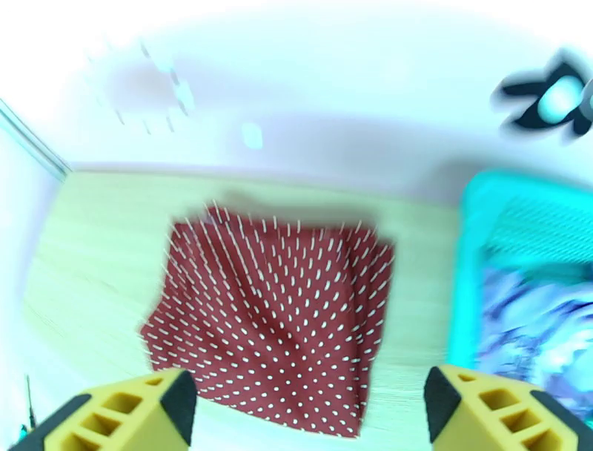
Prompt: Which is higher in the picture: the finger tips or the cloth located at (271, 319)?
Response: The cloth located at (271, 319).

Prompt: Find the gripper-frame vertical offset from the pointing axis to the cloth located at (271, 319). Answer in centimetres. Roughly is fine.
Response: Down: 11 cm.

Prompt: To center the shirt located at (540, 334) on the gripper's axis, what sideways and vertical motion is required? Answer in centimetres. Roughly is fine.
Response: Right: 24 cm and down: 11 cm.

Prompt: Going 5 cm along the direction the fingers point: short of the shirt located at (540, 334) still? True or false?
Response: True.

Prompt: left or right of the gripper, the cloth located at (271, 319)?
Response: Left.

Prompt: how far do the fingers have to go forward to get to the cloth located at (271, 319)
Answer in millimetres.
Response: Approx. 156 mm.

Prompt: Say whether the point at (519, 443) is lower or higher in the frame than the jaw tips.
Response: Lower.

